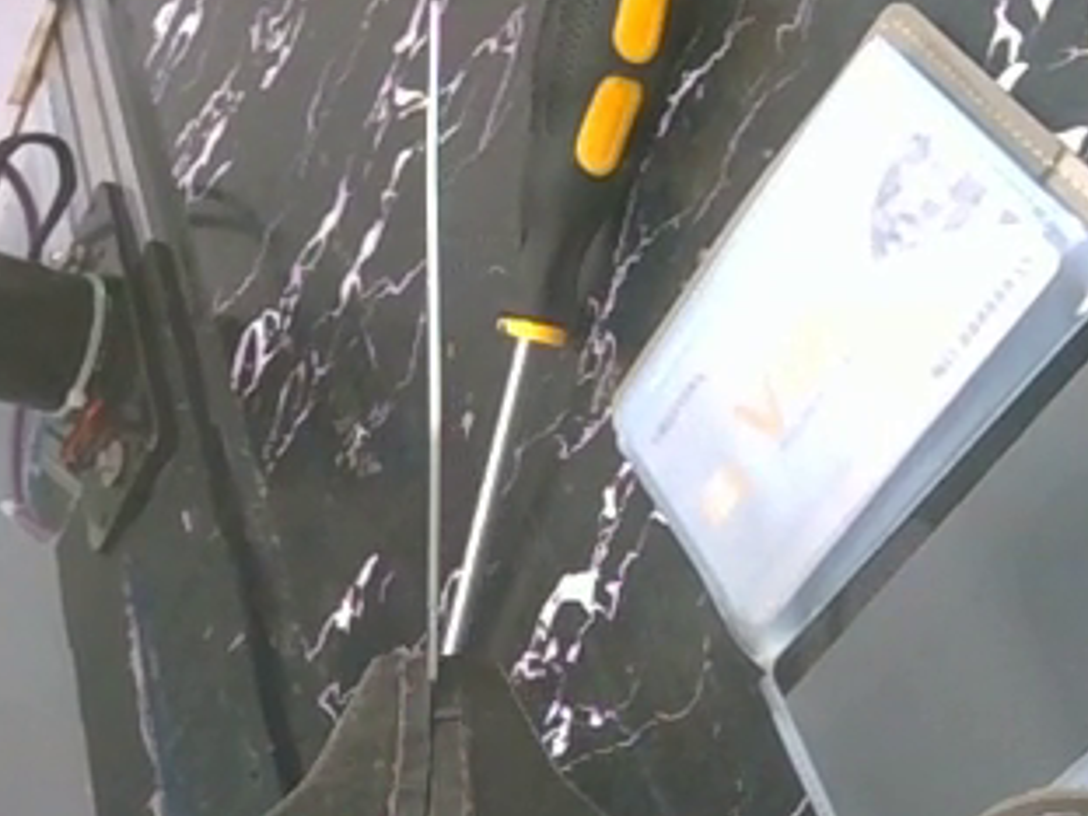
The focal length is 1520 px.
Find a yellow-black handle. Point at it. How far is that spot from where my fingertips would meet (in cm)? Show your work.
Where the fingertips would meet: pixel (438, 687), depth ≈ 14.9 cm
Yellow-black handle: pixel (603, 22), depth ≈ 33.8 cm
Ahead = object depth - fingertip depth = 33.8 - 14.9 = 18.9 cm
Right of the fingertips ≈ 3.4 cm
Down from the fingertips ≈ -12.4 cm
Distance = √(ahead² + right² + down²) = √(18.9² + 3.4² + (-12.4)²) = 22.9 cm
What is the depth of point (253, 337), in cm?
53.6
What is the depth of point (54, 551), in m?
0.68
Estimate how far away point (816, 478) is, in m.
0.27
